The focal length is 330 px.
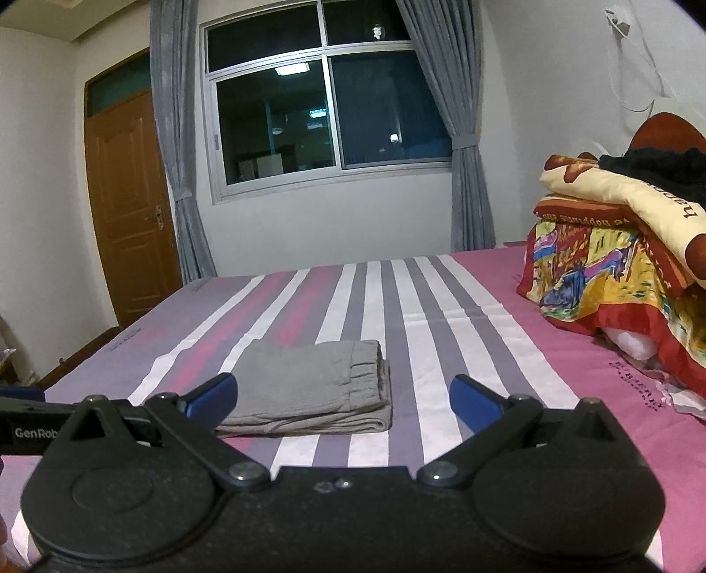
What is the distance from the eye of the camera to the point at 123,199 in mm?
1978

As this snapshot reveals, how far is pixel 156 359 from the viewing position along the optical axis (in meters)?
0.74

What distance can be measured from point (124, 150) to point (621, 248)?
2795 millimetres

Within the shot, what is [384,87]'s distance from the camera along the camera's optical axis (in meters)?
1.81

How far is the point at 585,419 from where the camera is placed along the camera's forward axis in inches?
2.76

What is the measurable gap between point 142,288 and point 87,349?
0.72 meters

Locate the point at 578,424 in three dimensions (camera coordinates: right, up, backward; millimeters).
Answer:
(60, -31, -66)

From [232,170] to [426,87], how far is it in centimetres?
141.7

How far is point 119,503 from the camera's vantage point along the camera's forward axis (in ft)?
0.13

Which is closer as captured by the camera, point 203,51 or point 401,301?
point 401,301

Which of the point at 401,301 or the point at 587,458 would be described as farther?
the point at 401,301

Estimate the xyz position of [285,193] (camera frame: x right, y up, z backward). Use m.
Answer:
(-0.389, 0.699, -1.998)

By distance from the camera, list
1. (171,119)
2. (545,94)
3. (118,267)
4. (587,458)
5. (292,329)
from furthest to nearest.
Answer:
(118,267), (171,119), (545,94), (292,329), (587,458)

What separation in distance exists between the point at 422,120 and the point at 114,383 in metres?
2.13

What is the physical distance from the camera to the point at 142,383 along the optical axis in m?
0.64

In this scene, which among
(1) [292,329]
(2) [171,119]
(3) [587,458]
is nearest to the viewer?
(3) [587,458]

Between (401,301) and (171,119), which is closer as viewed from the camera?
(401,301)

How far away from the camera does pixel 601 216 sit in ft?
1.79

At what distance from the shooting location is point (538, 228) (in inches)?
33.84

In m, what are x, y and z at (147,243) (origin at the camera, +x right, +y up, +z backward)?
(-1.471, 0.442, -2.093)

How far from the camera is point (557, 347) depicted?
0.57 meters

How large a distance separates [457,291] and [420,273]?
0.776 feet

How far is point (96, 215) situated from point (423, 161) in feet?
8.22
